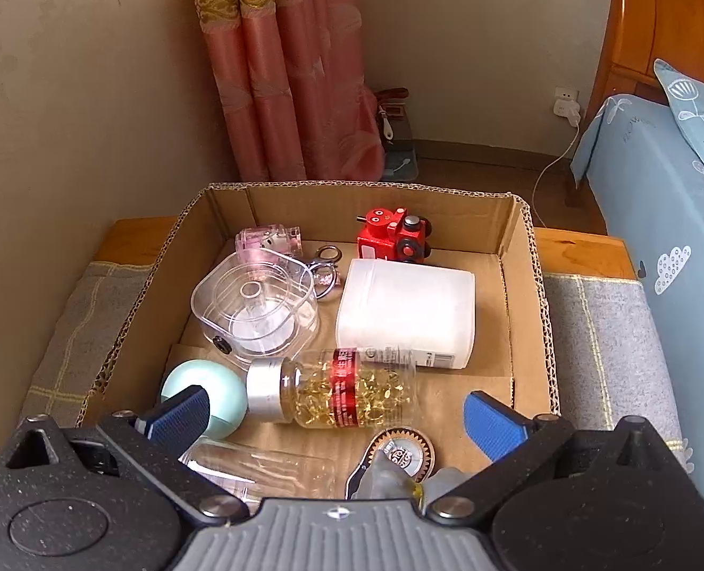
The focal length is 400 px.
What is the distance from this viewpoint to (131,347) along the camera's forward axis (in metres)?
0.22

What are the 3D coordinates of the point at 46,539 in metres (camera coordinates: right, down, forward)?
(-0.045, 0.037, 0.035)

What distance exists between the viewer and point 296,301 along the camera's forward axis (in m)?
0.25

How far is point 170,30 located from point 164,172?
0.22 m

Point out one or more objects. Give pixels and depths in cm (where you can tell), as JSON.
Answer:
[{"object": "white bottle", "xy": [404, 310], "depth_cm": 23.3}, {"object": "cardboard box", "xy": [532, 276], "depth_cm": 22.7}, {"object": "pink toy", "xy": [269, 244], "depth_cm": 29.2}, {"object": "clear plastic container", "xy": [253, 308]}, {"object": "red toy train", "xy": [394, 241], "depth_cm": 27.4}, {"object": "mint round case", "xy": [226, 392], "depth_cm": 22.5}]

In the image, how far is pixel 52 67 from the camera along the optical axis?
0.844 ft

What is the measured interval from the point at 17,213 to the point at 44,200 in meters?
0.04

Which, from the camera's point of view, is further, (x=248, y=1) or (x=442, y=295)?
(x=248, y=1)

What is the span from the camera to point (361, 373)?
0.21m

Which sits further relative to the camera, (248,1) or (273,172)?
(273,172)

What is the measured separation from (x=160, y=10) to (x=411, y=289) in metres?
0.51

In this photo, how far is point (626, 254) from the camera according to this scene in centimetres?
33.0

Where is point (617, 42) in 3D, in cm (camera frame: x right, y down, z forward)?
(71.2, -65.6, 72.7)

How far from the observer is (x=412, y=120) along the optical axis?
4.031ft

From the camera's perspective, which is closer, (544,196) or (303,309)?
(303,309)

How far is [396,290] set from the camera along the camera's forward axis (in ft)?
0.80

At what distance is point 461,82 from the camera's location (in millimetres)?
1097

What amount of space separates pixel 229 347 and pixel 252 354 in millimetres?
16
